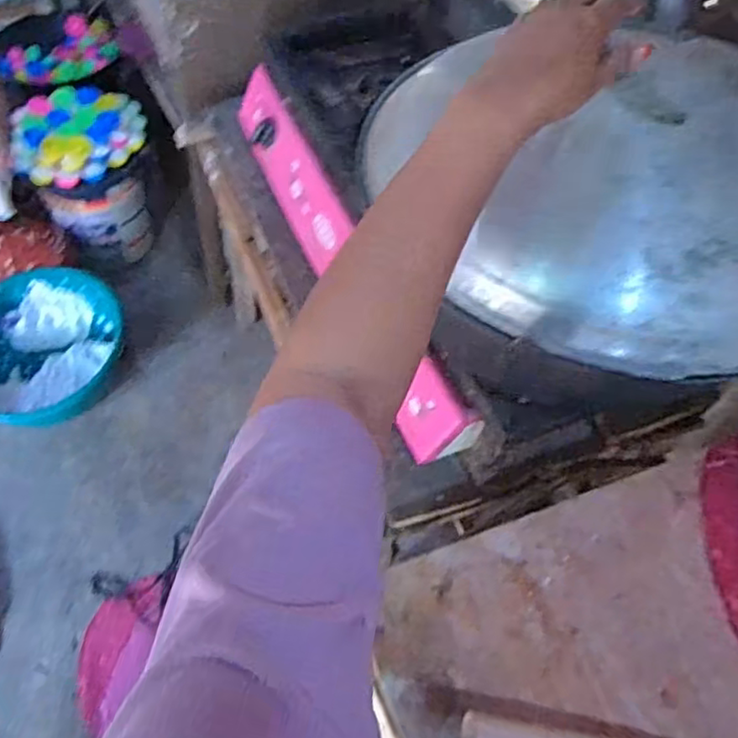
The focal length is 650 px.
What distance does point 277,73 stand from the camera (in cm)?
104.6

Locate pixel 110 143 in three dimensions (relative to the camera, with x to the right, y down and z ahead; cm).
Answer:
(-66.1, -57.5, 152.5)

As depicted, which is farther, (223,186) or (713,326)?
(223,186)

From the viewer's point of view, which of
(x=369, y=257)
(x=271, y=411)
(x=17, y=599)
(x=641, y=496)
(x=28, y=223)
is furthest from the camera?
(x=28, y=223)

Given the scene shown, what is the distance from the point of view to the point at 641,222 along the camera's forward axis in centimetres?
51.9

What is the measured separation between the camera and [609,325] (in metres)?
0.510

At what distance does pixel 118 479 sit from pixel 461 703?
1201mm

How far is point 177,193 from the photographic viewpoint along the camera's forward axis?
1.884 metres

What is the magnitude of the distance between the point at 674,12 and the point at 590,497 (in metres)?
0.544

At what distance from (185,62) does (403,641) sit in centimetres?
102.7

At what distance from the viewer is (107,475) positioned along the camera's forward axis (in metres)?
1.499

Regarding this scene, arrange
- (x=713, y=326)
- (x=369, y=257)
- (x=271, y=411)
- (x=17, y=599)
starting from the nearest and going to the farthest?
(x=271, y=411), (x=369, y=257), (x=713, y=326), (x=17, y=599)

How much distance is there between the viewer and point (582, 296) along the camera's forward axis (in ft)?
1.685

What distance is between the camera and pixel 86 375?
159.5 cm

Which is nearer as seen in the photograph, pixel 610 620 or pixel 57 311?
pixel 610 620

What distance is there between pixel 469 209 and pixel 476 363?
1.090 ft

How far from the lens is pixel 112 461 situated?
1.511 meters

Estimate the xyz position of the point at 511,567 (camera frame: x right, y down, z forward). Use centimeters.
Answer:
(10.7, 15.4, 56.0)

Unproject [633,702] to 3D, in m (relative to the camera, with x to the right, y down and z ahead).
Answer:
(0.181, 0.233, 0.522)

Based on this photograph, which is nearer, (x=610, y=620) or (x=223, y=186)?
(x=610, y=620)

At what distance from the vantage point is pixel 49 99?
1.596 meters

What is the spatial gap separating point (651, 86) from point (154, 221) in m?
1.562

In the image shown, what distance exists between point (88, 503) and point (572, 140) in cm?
134.0
